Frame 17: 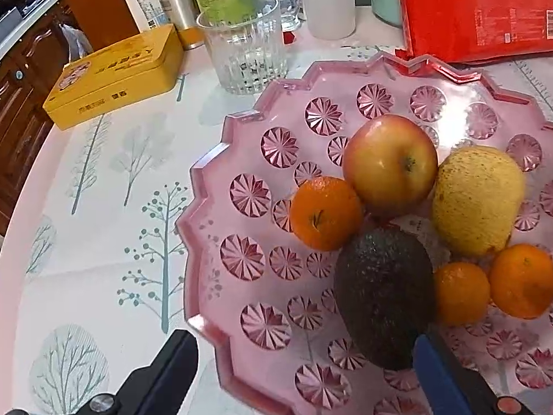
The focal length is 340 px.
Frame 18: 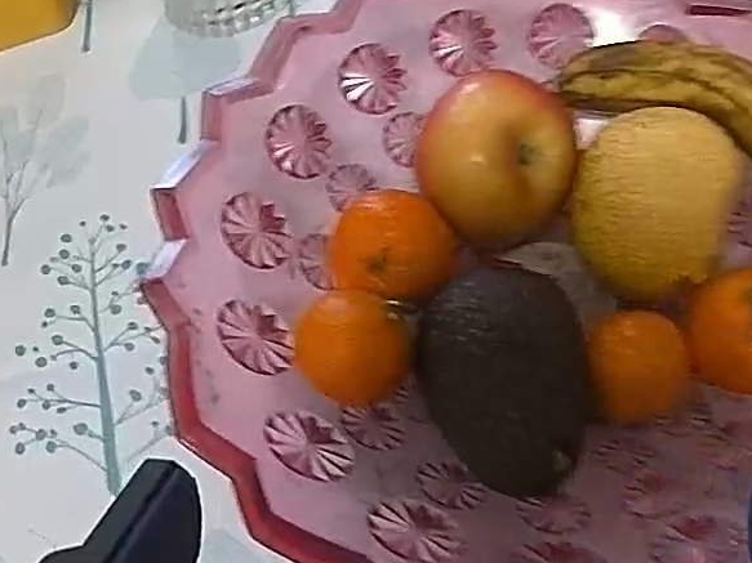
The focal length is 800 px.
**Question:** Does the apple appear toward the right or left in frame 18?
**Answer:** Right.

